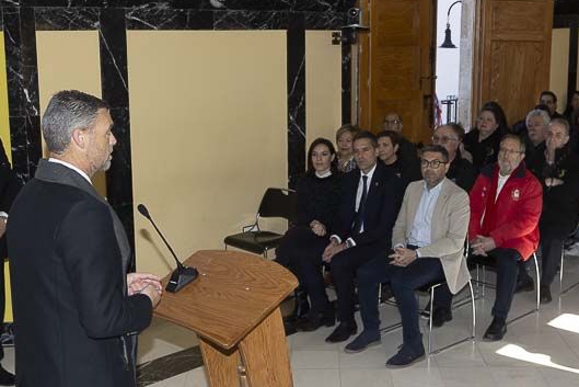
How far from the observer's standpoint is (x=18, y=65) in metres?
4.92

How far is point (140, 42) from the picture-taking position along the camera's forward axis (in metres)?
5.53

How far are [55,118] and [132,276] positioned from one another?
0.51 m

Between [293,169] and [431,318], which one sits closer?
[431,318]

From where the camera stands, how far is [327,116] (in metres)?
6.77

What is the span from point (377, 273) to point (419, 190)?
610 mm

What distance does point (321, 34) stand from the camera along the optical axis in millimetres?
6569

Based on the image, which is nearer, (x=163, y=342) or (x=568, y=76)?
(x=163, y=342)

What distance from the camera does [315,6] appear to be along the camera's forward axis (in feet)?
21.1

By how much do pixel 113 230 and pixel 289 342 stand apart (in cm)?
313

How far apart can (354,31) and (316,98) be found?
2.12 feet

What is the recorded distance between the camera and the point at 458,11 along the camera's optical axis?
844 cm

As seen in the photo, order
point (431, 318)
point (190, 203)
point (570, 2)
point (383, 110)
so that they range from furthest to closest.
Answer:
point (570, 2), point (383, 110), point (190, 203), point (431, 318)

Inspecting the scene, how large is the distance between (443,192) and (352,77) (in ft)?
7.00

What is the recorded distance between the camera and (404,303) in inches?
192

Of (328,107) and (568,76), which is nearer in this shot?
(328,107)

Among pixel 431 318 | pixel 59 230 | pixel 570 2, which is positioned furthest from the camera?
pixel 570 2

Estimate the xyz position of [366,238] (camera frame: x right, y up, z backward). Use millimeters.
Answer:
(487, -280, -5204)

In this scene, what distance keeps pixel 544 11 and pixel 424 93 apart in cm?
195

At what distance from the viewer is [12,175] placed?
463 centimetres

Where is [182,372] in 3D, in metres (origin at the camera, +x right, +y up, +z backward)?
(-0.60, -1.01, -4.82)

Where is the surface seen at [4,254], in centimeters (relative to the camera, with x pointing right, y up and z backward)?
(-153, -33, -467)

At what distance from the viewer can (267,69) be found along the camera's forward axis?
6.24m
